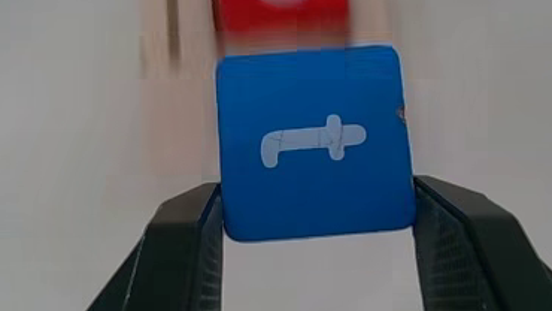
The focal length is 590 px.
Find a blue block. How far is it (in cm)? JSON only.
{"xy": [312, 124], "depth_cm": 9.7}
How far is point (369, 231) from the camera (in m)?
0.095
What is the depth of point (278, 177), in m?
0.096
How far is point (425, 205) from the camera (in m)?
0.090
